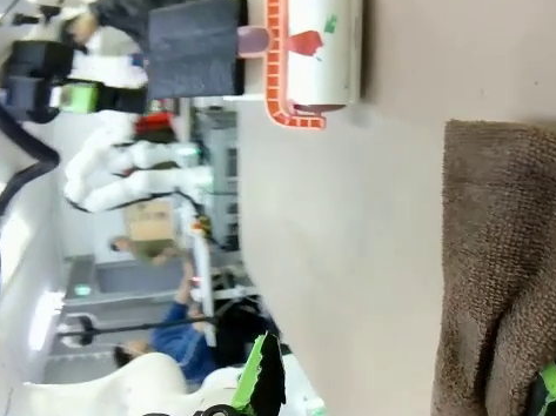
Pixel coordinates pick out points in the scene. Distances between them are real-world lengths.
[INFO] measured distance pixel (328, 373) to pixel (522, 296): 13.5 inches.
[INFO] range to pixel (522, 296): 4.7 inches.
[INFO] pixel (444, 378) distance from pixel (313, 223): 11.8 inches.
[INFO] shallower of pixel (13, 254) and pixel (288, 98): Pixel (288, 98).
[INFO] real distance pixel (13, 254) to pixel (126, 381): 146.6 inches.
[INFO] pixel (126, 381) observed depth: 26.4 inches.
